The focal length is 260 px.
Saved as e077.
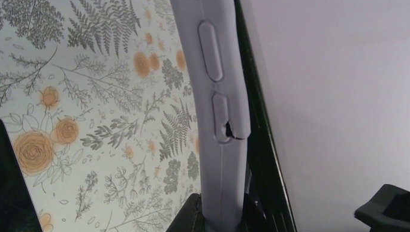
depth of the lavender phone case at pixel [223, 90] ~5.5 cm.
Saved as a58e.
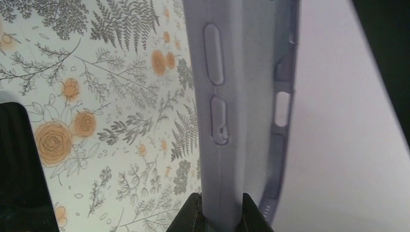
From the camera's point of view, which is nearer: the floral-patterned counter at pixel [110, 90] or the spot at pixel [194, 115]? The floral-patterned counter at pixel [110, 90].
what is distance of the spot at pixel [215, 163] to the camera ~6.4 cm.
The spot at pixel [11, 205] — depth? ~20.2 cm.
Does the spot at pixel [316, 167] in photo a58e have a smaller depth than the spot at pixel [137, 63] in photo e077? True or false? False.
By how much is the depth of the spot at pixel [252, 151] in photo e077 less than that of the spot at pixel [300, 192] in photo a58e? 70.3 cm.
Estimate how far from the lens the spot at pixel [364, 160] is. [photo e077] ~70.0 cm.
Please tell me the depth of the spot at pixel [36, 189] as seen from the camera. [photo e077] ~24.6 cm.
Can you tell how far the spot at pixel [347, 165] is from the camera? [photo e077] ~71.8 cm.
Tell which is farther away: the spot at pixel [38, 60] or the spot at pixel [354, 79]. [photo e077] The spot at pixel [354, 79].
